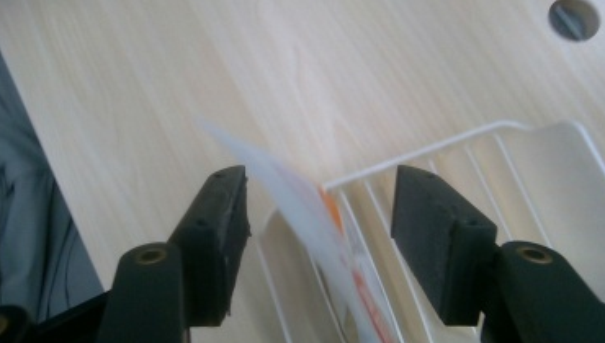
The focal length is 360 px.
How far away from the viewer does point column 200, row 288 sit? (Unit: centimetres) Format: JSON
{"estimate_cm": 7.3}
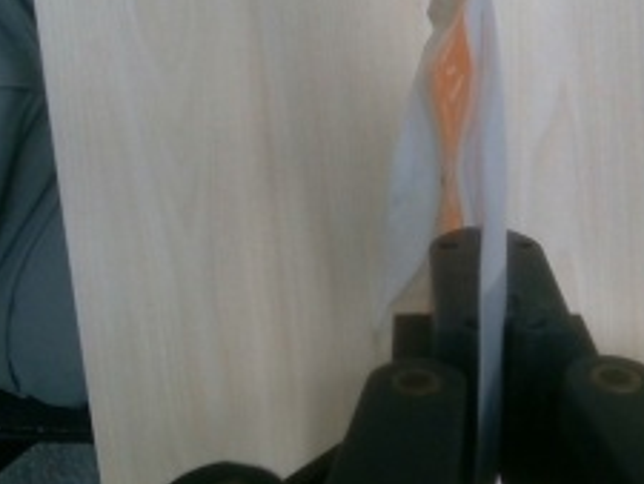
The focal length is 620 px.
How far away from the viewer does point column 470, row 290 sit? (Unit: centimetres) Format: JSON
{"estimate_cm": 9.0}
